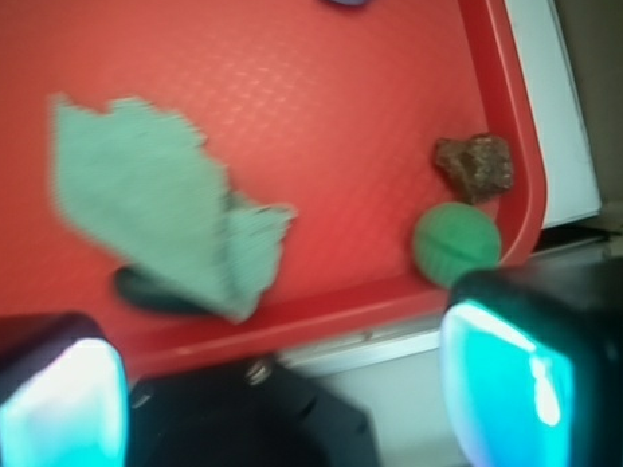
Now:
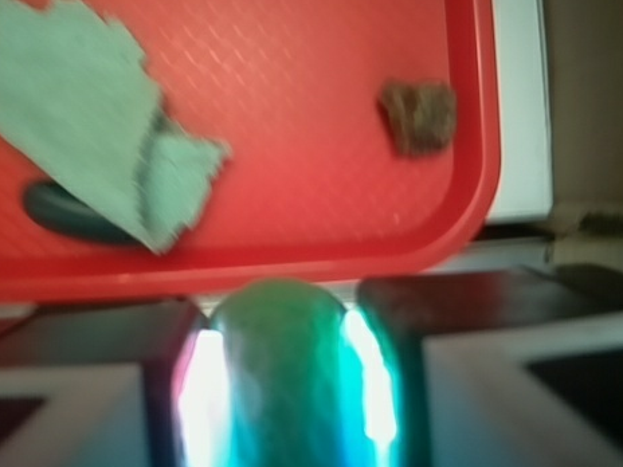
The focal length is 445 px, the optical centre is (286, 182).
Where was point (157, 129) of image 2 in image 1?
[229, 205]
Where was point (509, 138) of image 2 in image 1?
[550, 152]
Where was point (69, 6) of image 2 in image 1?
[130, 105]
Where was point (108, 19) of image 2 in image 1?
[166, 111]
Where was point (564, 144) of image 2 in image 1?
[603, 149]
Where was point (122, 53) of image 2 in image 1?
[183, 139]
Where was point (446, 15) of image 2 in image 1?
[470, 49]
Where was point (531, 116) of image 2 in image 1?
[566, 127]
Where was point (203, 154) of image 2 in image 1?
[273, 221]
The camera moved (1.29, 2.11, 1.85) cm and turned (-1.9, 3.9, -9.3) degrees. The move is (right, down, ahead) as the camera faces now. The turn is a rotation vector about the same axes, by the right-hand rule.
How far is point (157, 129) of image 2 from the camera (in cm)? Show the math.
Match in image 1: (229, 205)
Lens distortion: small
Corrected for the turn = (229, 205) rotated by (1.9, -3.9, 9.3) degrees = (196, 178)
Parallax in y = 178 - 129 = 49 px
Pixels from centre = 178 - 182 = -4 px
Depth = (focal length * move down - pixels from centre * move ahead) / parallax = (445 * 2.11 - (-4) * 1.85) / 49 = (938.95 - (-7.4)) / 49 = 946.35 / 49 = 19.3 cm
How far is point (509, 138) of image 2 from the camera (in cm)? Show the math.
Match in image 1: (550, 152)
Lens distortion: too large to triangulate
Depth ≈ 23.2 cm
